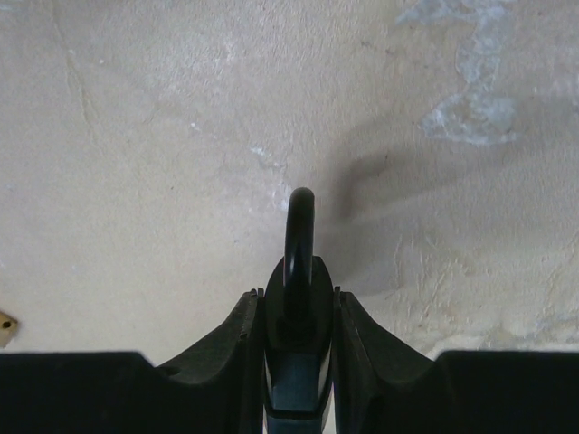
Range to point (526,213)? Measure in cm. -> About 14.8 centimeters.
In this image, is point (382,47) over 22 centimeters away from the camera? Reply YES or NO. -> NO
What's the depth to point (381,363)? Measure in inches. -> Roughly 2.9 inches from the viewpoint.
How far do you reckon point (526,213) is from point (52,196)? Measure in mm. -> Close to 223 millimeters.
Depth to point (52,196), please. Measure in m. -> Looks like 0.207 meters.
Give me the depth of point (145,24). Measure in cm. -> 14.1 centimeters, roughly.
